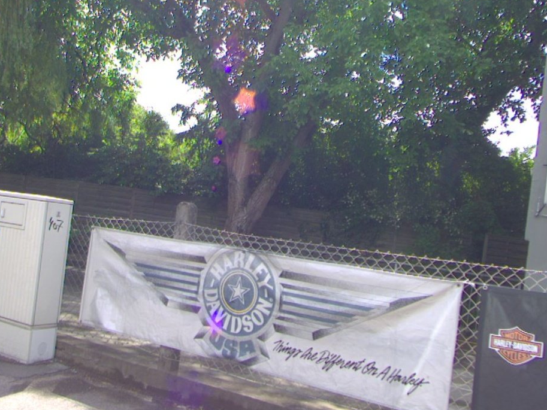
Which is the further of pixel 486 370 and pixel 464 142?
pixel 464 142

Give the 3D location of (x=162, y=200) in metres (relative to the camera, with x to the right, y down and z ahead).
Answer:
(-3.12, -0.13, 16.31)

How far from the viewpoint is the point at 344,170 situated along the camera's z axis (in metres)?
17.3

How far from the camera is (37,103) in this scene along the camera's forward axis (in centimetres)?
1504

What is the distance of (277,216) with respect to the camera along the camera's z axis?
15838 millimetres

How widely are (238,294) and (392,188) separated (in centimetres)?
1288

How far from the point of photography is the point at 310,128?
14872 mm

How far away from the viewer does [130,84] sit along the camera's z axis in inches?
814

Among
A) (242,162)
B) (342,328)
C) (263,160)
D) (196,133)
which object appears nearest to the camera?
(342,328)

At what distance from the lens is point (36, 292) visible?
4636mm

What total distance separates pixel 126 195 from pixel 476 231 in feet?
31.7

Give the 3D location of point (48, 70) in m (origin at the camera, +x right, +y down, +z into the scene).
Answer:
(-5.45, -3.14, 13.89)

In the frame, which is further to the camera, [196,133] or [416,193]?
[196,133]

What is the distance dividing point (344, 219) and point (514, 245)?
396 cm

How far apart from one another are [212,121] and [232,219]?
3755 mm

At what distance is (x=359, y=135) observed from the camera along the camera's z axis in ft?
51.0

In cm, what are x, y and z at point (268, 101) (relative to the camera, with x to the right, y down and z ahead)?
(-15, -251, 1508)

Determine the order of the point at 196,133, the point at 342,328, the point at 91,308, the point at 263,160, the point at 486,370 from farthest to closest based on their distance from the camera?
1. the point at 196,133
2. the point at 263,160
3. the point at 91,308
4. the point at 486,370
5. the point at 342,328

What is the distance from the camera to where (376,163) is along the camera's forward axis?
676 inches

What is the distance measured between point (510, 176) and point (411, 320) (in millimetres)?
14615

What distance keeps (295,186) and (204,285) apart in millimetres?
11191

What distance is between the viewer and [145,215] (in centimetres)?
1634

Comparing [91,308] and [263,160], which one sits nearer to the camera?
[91,308]
